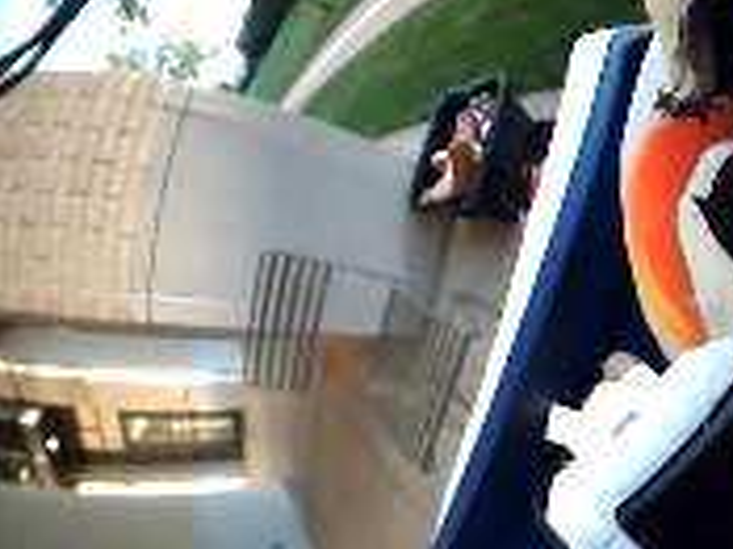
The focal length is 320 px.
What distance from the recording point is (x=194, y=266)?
106.9 cm

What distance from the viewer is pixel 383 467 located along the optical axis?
5.620 ft

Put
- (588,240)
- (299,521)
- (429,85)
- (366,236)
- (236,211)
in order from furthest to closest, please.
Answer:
(299,521) > (429,85) > (366,236) > (236,211) > (588,240)

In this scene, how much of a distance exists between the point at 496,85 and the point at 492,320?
89.5 centimetres

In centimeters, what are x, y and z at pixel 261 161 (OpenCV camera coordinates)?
(-37.8, -39.5, 111.2)

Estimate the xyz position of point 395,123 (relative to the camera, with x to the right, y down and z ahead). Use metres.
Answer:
(0.172, -1.130, 2.292)

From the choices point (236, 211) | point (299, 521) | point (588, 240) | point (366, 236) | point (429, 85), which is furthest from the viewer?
point (299, 521)

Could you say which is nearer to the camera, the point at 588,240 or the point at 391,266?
the point at 588,240

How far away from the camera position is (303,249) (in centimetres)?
122.3

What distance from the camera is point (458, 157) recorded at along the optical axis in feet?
3.340

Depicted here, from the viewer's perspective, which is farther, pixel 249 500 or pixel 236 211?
pixel 249 500

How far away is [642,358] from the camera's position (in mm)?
133

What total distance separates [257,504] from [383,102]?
4636mm

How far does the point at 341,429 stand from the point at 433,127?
2.111 meters

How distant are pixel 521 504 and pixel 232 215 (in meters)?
1.155

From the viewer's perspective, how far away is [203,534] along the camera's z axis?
2793 millimetres

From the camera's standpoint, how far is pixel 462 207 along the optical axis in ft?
3.143

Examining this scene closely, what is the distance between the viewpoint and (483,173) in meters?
0.917

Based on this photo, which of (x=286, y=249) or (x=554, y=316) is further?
(x=286, y=249)

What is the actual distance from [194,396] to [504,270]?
541.5 centimetres

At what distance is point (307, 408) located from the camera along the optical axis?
2994 millimetres

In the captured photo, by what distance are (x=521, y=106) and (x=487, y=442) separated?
1.184m

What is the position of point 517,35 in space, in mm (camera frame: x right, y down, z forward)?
(663, -1252, 1280)
